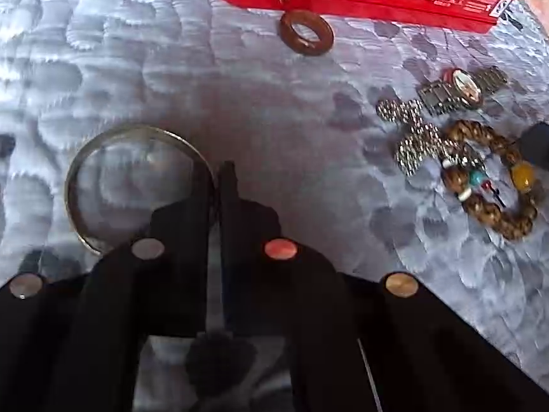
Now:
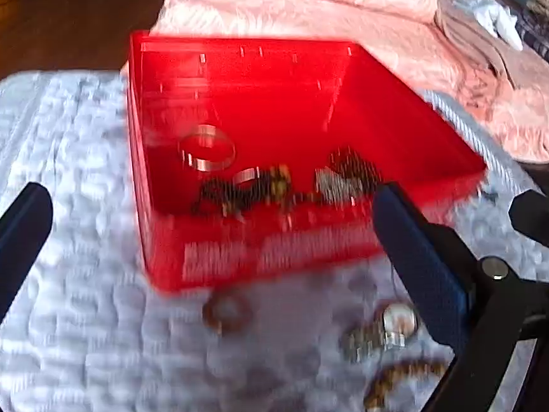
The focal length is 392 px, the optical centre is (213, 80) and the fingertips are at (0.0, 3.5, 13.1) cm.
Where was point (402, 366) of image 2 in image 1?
[472, 126]
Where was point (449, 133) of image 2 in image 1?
out of view
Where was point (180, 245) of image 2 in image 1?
out of view
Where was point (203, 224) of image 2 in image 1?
out of view
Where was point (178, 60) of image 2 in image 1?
out of view
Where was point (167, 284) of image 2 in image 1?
out of view
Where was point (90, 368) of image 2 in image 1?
[150, 75]
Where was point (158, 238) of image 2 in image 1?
out of view
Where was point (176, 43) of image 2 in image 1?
out of view
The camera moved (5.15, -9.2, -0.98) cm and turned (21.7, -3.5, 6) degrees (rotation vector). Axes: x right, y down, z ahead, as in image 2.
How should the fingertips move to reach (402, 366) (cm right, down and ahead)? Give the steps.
In image 1: (472, 126)
Lens distortion: too large to triangulate
Estimated depth ≈ 16.7 cm
Right of the camera ≈ 11.4 cm
Down from the camera ≈ 17.2 cm
Offset = (right, down, depth) − fingertips = (11.4, 17.2, 16.7) − (0.0, 3.5, 13.1) = (11.4, 13.7, 3.6) cm
Between the fingers? no
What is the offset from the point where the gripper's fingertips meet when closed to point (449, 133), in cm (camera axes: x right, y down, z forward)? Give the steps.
In image 1: out of view, so can't triangulate
Estimated depth ≈ 28.4 cm
Right of the camera ≈ 19.8 cm
Down from the camera ≈ 4.4 cm
Offset = (right, down, depth) − fingertips = (19.8, 4.4, 28.4) − (0.0, 3.5, 13.1) = (19.8, 0.9, 15.3) cm
Between the fingers? no
